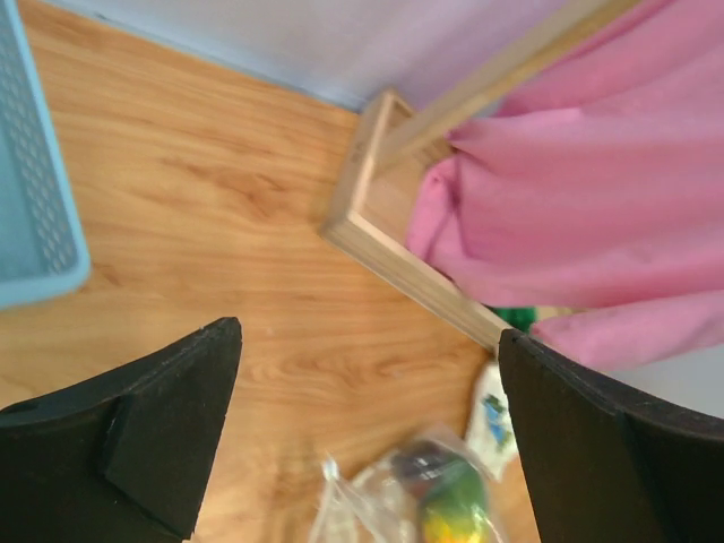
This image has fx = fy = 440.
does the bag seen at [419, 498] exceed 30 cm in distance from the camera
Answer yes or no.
yes
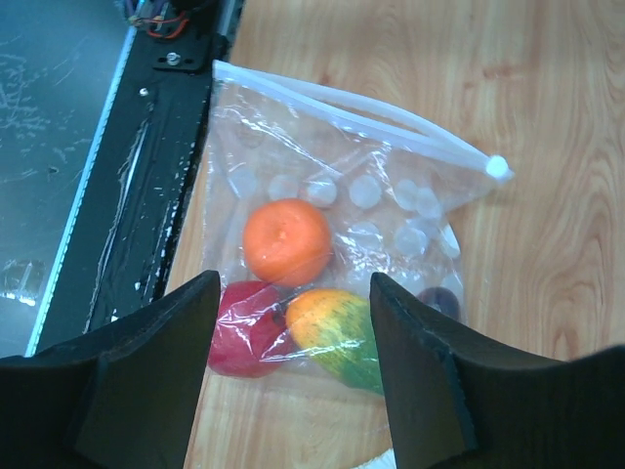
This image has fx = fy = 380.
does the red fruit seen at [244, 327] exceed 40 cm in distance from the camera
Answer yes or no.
no
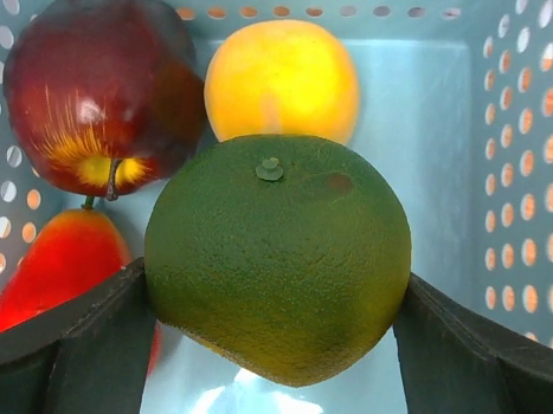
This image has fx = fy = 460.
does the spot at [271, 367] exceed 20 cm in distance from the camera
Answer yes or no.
no
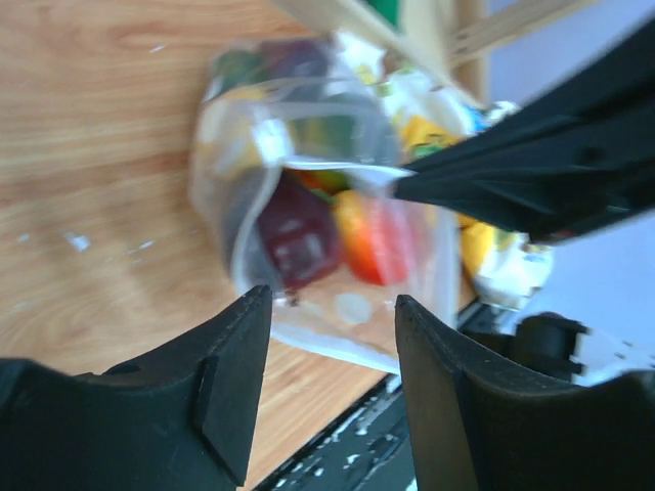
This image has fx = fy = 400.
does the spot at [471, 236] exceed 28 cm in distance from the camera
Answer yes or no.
yes
